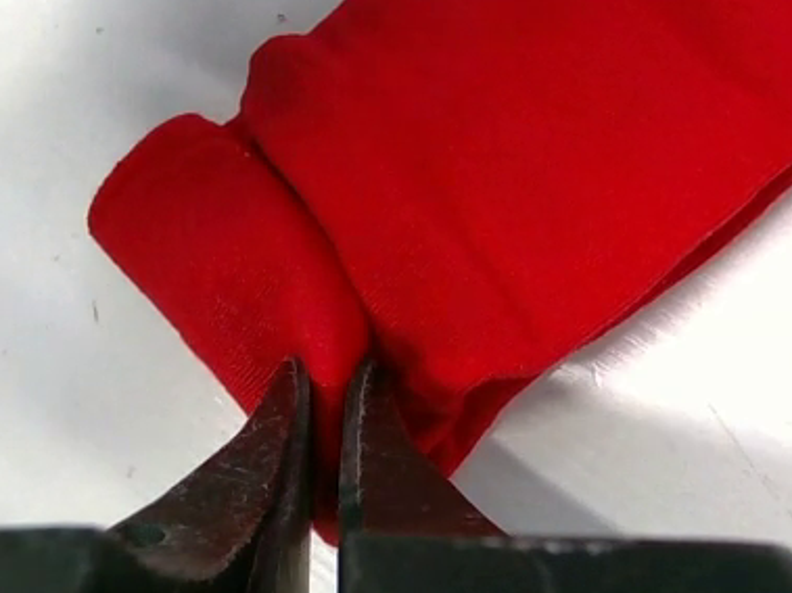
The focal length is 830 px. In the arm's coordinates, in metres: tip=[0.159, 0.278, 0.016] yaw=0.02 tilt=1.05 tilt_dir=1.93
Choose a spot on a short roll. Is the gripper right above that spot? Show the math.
Short roll: at (228, 245)
Spot straight below the gripper: (367, 381)
Error right in the picture ≈ -0.016 m
Error up in the picture ≈ 0.025 m
Picture right, in the arm's axes = (cos(yaw), sin(yaw)) = (cos(0.02), sin(0.02)) = (1.000, 0.020)
Picture up, in the arm's axes = (-sin(yaw), cos(yaw)) = (-0.020, 1.000)
Move = error right × picture right + error up × picture up = -0.016 × (1.000, 0.020) + 0.025 × (-0.020, 1.000) = (-0.017, 0.025) m
Target = tip + move = (0.159, 0.278) + (-0.017, 0.025) = (0.142, 0.303) m
Length of the move = √((-0.017)² + 0.025²) = 0.030 m
Lined up (within 0.02 m)? 0.030 ≥ 0.02, so no
